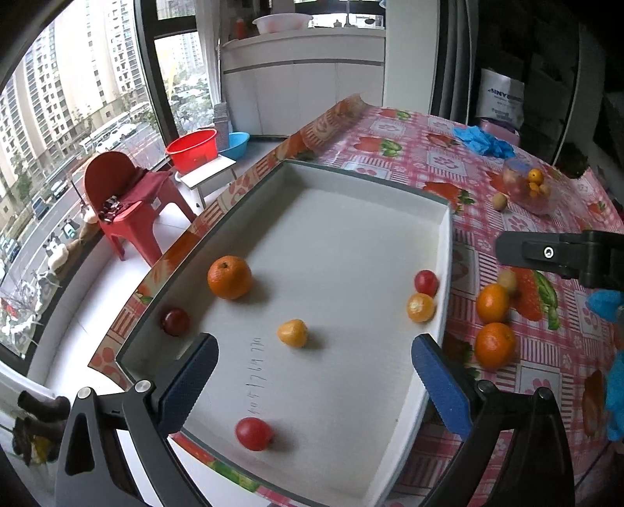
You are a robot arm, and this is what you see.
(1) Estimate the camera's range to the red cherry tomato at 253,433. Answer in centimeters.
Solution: 11.9 centimeters
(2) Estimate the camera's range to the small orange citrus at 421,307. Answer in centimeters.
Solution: 17.3 centimeters
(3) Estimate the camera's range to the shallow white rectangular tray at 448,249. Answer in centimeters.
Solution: 19.0 centimeters
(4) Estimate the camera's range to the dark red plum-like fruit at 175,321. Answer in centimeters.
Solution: 17.2 centimeters
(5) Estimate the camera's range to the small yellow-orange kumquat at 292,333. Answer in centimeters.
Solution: 16.4 centimeters
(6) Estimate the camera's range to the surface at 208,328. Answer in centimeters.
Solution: 18.5 centimeters
